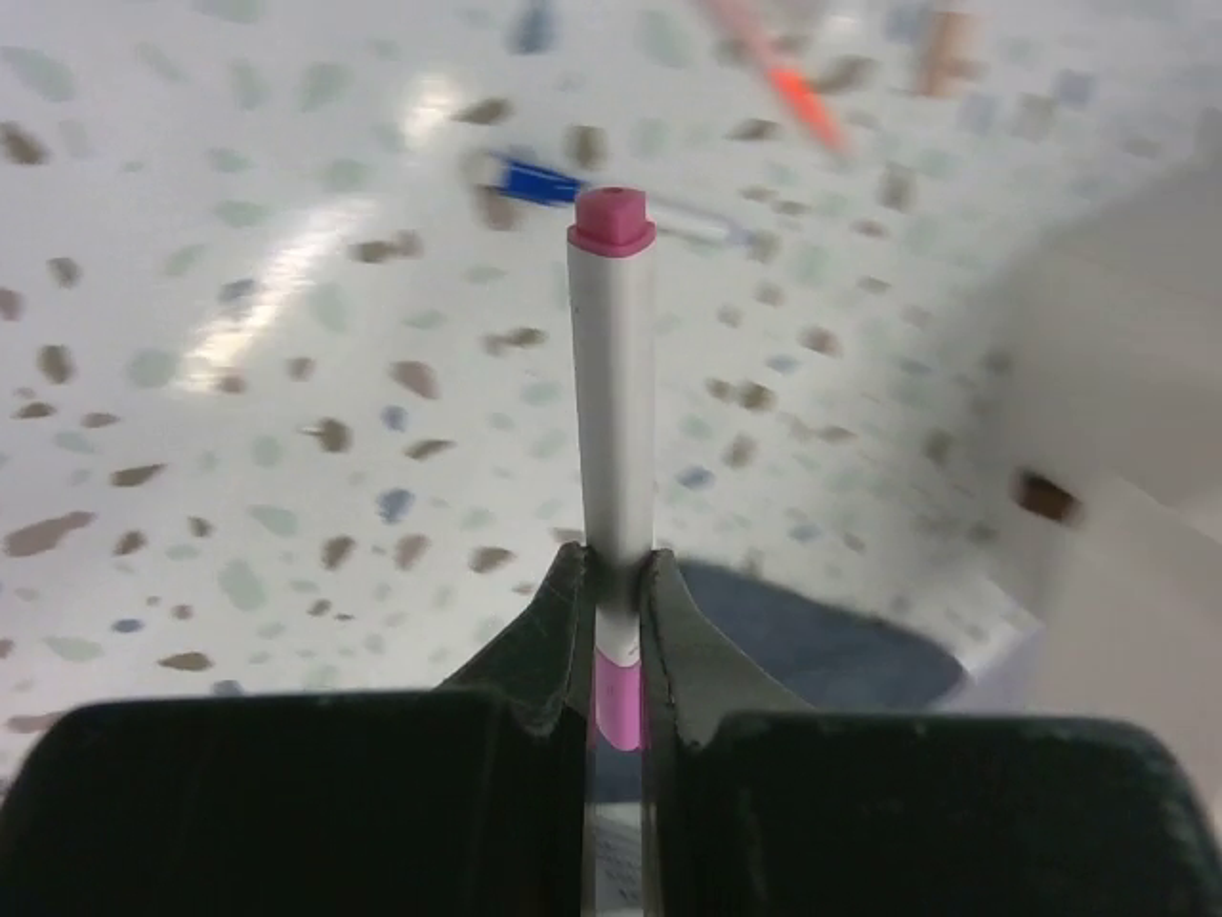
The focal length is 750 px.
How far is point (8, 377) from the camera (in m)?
0.243
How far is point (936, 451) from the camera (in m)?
0.437
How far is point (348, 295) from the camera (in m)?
0.269
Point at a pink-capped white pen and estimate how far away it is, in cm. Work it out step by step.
Location: (613, 383)
Endpoints: (581, 469), (652, 469)
Apparent size = 652 − 581 = 71 px
Real size ≈ 1.1 cm
Distance from the camera = focal length × real size / apparent size = 750 × 1.1 / 71 = 11.6 cm
